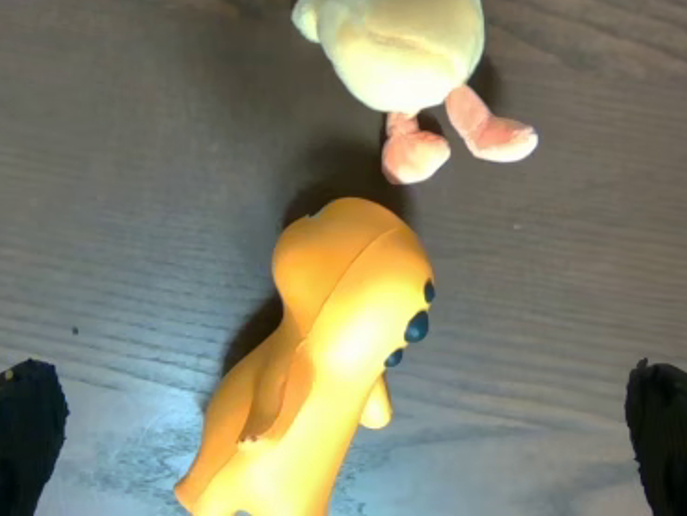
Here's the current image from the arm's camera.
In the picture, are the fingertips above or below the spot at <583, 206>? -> below
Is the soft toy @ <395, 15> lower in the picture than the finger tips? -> no
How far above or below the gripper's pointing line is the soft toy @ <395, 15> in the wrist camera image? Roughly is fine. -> up 3 cm
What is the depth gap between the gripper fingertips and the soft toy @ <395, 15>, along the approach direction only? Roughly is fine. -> 16 cm
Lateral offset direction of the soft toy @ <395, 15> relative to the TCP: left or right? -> right
